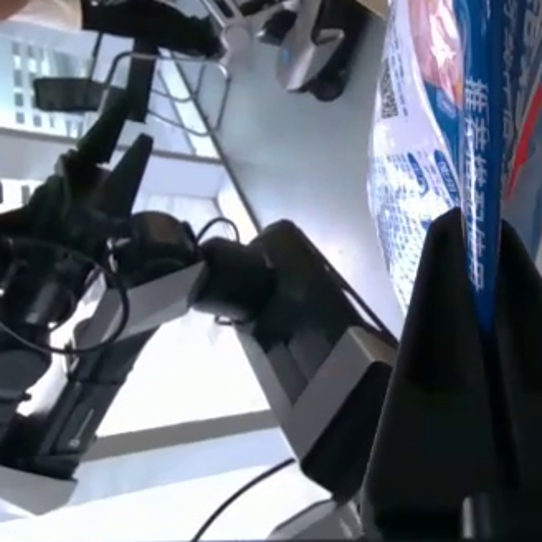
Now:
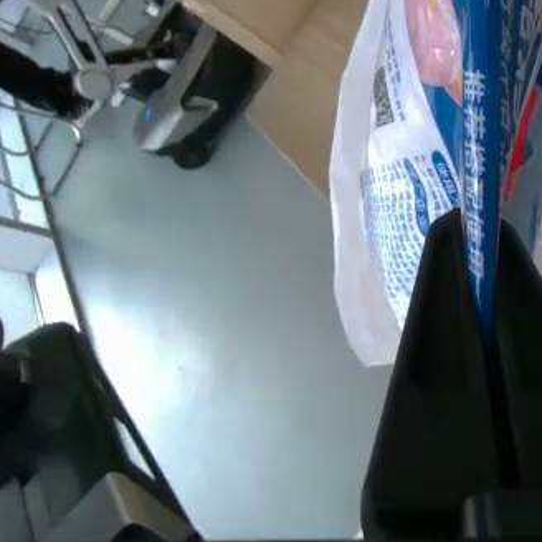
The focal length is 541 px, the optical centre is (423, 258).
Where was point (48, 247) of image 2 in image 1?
[222, 174]
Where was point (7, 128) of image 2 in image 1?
[171, 79]
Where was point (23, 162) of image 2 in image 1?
[189, 106]
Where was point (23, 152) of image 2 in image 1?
[187, 98]
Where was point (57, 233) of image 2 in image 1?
[226, 162]
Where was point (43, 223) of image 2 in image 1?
[215, 154]
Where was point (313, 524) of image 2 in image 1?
hidden
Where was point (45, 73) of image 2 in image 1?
[189, 21]
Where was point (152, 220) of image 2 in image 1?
[297, 134]
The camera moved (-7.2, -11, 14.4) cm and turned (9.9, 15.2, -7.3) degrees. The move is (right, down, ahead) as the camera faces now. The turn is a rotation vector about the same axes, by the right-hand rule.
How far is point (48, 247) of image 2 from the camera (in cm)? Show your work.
Same point in image 1: (222, 174)
Lens distortion: small
Without the rotation = (222, 174) rotated by (-9.9, -15.2, 7.3) degrees = (50, 225)
Disparity in y = 225 - 247 = -22 px
Pixels from centre = 225 - 258 = -33 px
Depth = (focal length · move down - pixels from centre · move ahead) / disparity = (541 · (-11) - (-33) · 14.4) / (-22) = (-5951 - (-475.2)) / (-22) = -5475.8 / (-22) = 248.9 cm
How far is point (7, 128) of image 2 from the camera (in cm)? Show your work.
Same point in image 1: (171, 79)
Lens distortion: too large to triangulate
Estimated depth ≈ 293.7 cm
